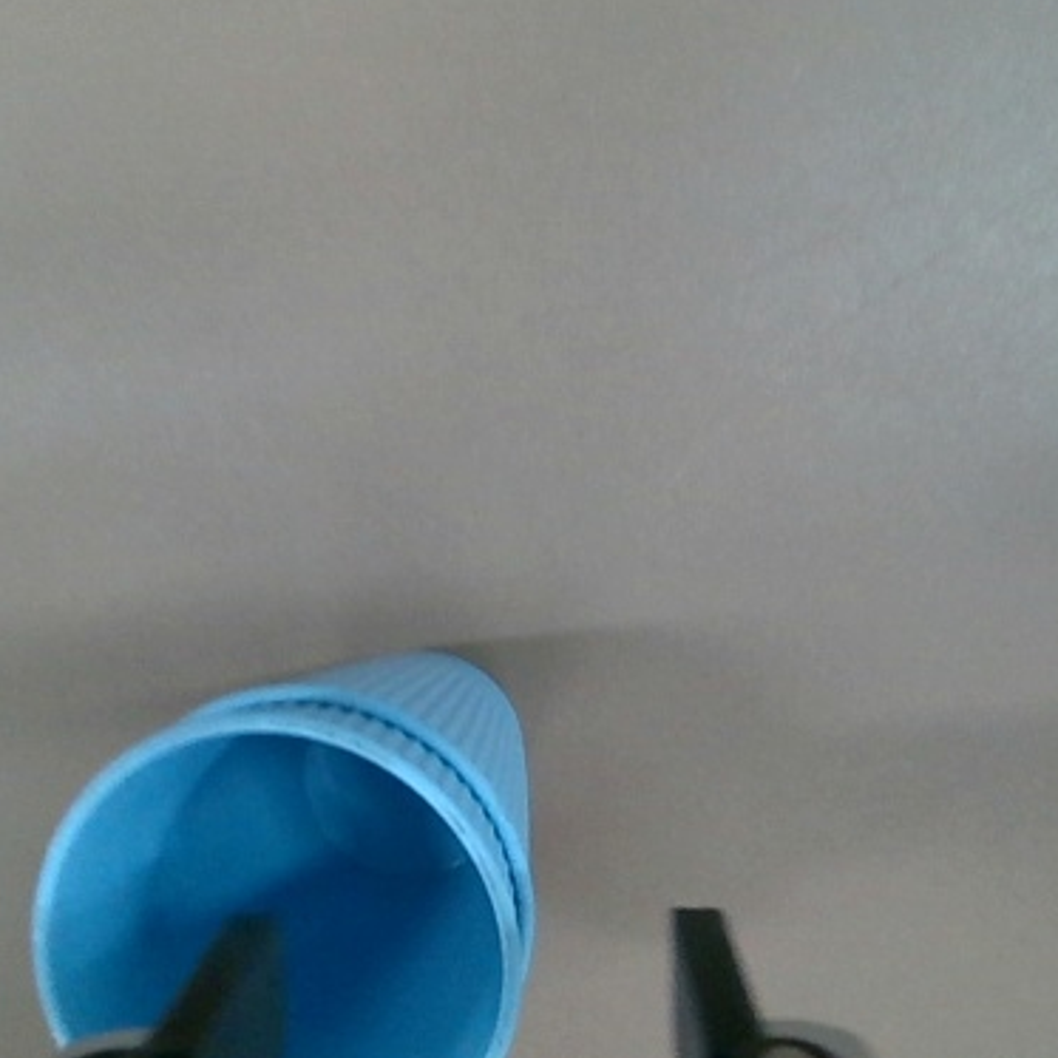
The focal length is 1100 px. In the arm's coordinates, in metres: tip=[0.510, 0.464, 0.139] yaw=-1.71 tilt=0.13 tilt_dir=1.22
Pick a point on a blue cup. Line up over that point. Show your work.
Blue cup: at (347, 804)
Going straight down, the gripper lands at: (491, 916)
Offset right in the image ≈ -0.055 m
Offset up in the image ≈ -0.015 m, after correcting for the viewing angle (in raw pixels, the point is above the landing spot)
Image right, in the arm's axes = (cos(yaw), sin(yaw)) = (cos(-1.71), sin(-1.71)) = (-0.139, -0.990)
Image up, in the arm's axes = (-sin(yaw), cos(yaw)) = (0.990, -0.139)
Move = offset right × image right + offset up × image up = -0.055 × (-0.139, -0.990) + (-0.015) × (0.990, -0.139) = (-0.007, 0.057) m
Goal = tip + move = (0.510, 0.464) + (-0.007, 0.057) = (0.503, 0.521) m
Distance to move = √((-0.007)² + 0.057²) = 0.057 m
Lined up already (within 0.02 m)? 0.057 ≥ 0.02, so no
